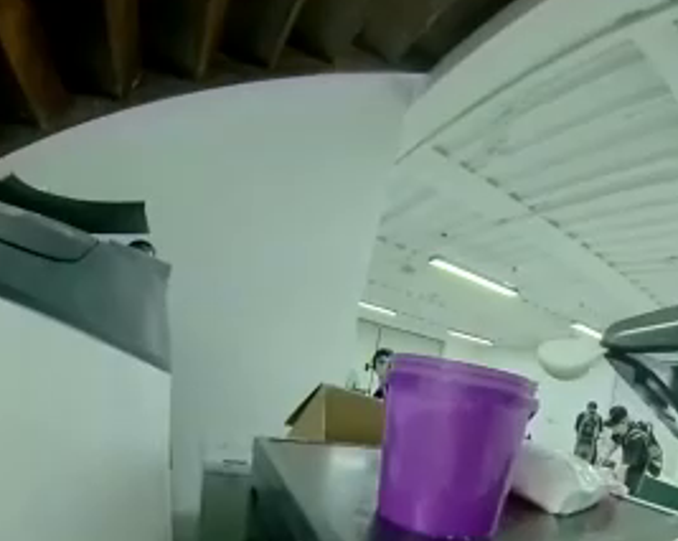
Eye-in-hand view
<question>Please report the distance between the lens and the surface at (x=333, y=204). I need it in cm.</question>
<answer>About 179.5 cm.</answer>
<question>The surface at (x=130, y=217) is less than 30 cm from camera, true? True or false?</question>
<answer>false</answer>
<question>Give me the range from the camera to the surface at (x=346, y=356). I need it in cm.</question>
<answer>Depth: 178.0 cm.</answer>
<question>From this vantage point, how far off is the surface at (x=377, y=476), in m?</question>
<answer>Depth: 0.480 m.</answer>
